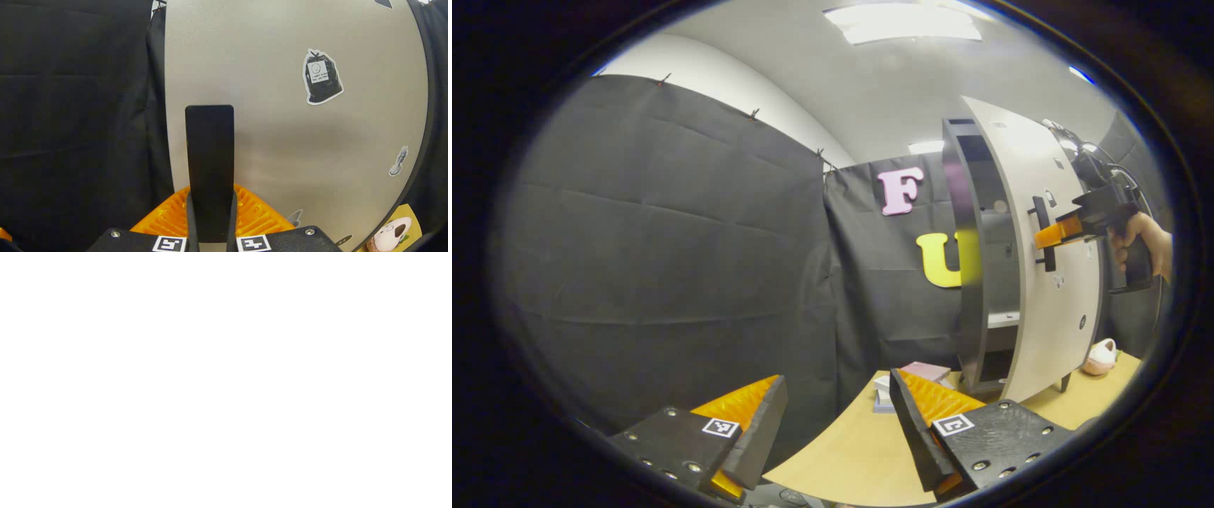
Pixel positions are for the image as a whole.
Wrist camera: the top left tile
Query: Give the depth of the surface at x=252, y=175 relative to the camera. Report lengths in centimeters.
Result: 18.0 cm
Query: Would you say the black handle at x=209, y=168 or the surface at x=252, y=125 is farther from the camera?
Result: The surface at x=252, y=125
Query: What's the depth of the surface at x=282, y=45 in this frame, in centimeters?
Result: 14.7 cm
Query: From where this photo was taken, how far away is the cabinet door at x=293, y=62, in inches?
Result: 5.8 in
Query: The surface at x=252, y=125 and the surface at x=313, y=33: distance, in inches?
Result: 4.4 in
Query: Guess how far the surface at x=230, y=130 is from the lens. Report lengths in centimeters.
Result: 12.5 cm
